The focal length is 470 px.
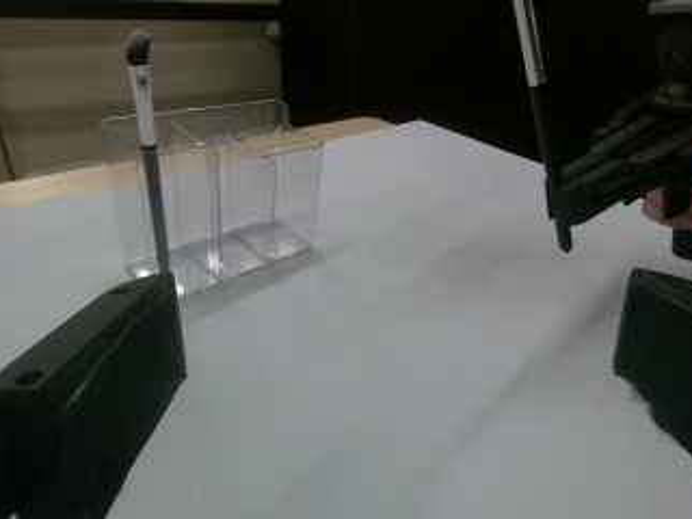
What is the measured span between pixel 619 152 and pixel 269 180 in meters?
0.208

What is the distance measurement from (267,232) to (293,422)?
0.138 m

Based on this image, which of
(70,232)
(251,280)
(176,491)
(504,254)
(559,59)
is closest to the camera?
(176,491)

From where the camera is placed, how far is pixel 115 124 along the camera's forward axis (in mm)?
275

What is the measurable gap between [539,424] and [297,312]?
155mm

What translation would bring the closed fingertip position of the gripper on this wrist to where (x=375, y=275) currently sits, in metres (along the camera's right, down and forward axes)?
(0.010, 0.004, 0.235)

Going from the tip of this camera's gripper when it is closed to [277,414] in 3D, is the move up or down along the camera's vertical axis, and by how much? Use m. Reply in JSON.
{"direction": "down", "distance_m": 0.070}

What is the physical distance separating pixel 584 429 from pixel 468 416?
6.4 centimetres

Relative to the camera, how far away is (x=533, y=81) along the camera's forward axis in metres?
0.204

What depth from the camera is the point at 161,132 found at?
0.958 feet

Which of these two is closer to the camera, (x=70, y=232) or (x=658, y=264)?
(x=70, y=232)

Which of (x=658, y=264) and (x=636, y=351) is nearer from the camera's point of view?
(x=636, y=351)

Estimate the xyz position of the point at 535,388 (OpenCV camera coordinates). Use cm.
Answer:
(10.9, 7.4, 26.8)

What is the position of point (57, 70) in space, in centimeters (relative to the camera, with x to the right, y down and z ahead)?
(-78.8, -51.7, 128.3)

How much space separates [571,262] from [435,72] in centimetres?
101.3

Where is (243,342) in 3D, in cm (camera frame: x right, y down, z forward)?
(-6.0, 4.9, 27.5)

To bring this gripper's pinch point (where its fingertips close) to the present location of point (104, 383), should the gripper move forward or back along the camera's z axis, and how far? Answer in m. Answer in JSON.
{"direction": "back", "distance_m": 0.048}

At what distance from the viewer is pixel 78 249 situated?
334 mm

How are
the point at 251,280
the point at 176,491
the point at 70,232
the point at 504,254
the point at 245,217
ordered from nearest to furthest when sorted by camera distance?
1. the point at 176,491
2. the point at 245,217
3. the point at 251,280
4. the point at 70,232
5. the point at 504,254

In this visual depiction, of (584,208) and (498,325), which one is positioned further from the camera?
(498,325)

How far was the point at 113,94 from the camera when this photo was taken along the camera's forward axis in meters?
1.419

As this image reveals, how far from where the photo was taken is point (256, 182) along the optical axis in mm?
296

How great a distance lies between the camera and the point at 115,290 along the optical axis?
3.21 inches

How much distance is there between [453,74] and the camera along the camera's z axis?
4.032 feet

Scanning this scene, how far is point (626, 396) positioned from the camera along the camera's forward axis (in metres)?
0.270

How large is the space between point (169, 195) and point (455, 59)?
113.0 centimetres

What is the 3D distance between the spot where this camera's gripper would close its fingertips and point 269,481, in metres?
0.135
